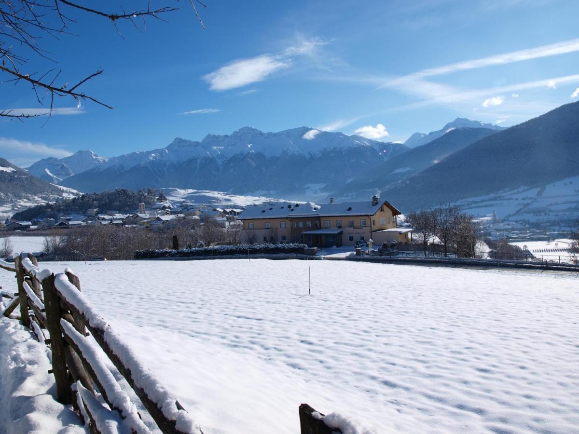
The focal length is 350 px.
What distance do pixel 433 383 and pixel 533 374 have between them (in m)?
1.76

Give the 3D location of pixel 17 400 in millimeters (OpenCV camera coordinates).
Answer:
(-2393, 1616, 3080)

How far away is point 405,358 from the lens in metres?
6.45

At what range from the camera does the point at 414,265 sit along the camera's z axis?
27797 mm

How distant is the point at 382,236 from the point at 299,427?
4340 cm

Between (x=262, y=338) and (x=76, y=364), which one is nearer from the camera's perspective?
(x=76, y=364)

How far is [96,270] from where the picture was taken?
21.4 metres

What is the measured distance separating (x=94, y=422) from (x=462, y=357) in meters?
6.13

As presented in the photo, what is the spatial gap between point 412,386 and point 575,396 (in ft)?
7.17

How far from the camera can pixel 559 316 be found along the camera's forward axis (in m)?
9.70

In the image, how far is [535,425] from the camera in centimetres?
416

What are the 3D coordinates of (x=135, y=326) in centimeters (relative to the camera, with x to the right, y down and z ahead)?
(-361, 257, 820)

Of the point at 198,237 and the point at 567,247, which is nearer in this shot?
the point at 198,237

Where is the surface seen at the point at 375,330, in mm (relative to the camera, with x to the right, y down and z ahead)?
(2025, 2687, 8273)

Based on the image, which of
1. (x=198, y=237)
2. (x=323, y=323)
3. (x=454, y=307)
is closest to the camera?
(x=323, y=323)

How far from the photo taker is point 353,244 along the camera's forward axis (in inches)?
1815

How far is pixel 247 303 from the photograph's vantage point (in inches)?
449

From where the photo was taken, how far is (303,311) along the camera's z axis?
10.3 metres

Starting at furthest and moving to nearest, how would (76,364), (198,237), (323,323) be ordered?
1. (198,237)
2. (323,323)
3. (76,364)

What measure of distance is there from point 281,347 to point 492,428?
3997 millimetres

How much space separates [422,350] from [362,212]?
39708 millimetres

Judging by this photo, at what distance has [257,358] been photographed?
6570 millimetres

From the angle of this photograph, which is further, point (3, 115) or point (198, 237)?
point (198, 237)
